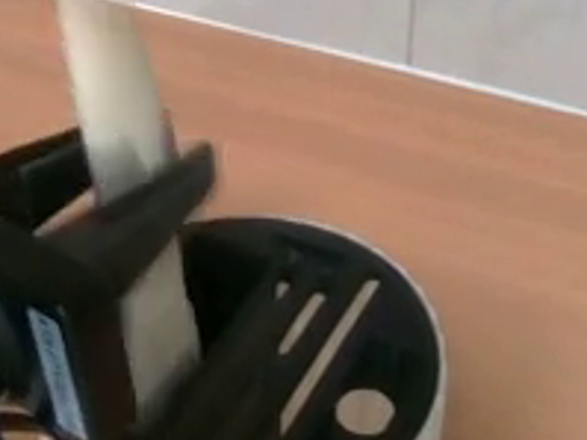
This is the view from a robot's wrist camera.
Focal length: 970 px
Input: Depth ordering question: the point at column 264, row 435 in front of the point at column 479, row 214 relative to the camera? Write 1 for yes and 0 for no.
Output: 1
Input: How far away does the point at column 255, row 13 sit from the point where this was shot? Answer in cm.
Output: About 86.0 cm from the camera.
Input: Which is further off, the point at column 78, row 249 or the point at column 234, row 282?
Output: The point at column 234, row 282 is further.
